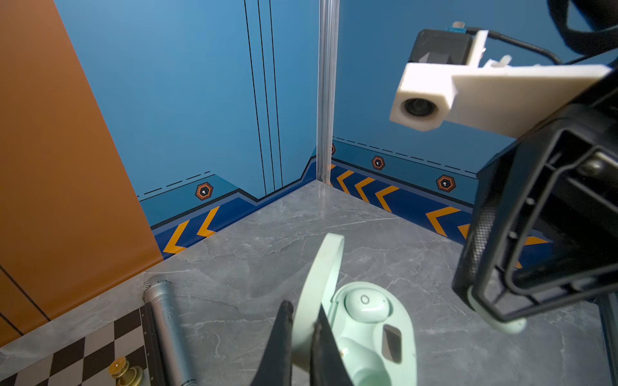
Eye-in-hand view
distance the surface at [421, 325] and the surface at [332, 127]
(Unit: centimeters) That's roughly 60.1 cm.
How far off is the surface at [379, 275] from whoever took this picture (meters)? 0.466 m.
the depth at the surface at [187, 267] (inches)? About 19.5 in.
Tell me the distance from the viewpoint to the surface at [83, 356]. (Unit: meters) 0.314 m or so.
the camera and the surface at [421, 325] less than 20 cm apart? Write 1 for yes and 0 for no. 0
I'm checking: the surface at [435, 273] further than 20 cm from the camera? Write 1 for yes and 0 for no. 1
